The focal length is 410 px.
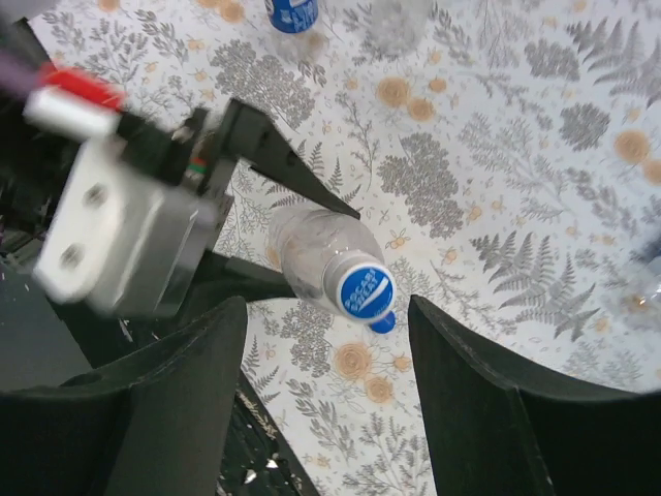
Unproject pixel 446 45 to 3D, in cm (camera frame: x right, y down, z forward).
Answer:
(14.5, -25.9, 50.5)

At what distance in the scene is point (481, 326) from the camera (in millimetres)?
449

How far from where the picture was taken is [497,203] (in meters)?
0.470

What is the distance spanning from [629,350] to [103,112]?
1.730ft

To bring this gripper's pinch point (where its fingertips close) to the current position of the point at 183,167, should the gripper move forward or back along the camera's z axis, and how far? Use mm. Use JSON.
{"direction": "back", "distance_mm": 26}

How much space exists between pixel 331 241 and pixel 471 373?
141mm

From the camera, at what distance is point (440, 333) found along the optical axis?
10.7cm

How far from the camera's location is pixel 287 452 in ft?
1.456

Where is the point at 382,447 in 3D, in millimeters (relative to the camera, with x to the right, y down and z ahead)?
(56, 210, 435)

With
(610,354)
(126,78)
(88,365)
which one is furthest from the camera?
(126,78)

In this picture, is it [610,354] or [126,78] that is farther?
[126,78]

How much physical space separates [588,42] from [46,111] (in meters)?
0.597

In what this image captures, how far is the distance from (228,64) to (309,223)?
0.374 metres

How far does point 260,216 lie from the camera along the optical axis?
483 millimetres

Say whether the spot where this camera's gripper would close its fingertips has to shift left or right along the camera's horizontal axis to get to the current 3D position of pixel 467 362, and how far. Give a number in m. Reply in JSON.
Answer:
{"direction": "right", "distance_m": 0.031}

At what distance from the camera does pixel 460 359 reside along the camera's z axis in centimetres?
9.0

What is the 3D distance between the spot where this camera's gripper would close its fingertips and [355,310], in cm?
3.8

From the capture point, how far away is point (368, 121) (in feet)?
1.621

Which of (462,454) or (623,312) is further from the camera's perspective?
(623,312)

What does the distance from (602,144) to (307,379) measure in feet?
1.443

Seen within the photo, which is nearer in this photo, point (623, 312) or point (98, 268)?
point (98, 268)

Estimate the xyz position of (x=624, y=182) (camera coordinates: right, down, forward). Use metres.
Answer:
(0.341, -0.081, 0.466)

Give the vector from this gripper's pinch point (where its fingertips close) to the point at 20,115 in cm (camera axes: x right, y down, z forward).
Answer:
(-12.1, -7.3, 0.9)

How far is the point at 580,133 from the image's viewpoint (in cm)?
47.8

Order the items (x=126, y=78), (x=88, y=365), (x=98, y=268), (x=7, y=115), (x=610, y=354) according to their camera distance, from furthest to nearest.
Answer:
1. (x=126, y=78)
2. (x=88, y=365)
3. (x=610, y=354)
4. (x=7, y=115)
5. (x=98, y=268)

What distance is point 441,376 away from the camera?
10.6cm

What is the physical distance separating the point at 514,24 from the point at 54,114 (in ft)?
1.847
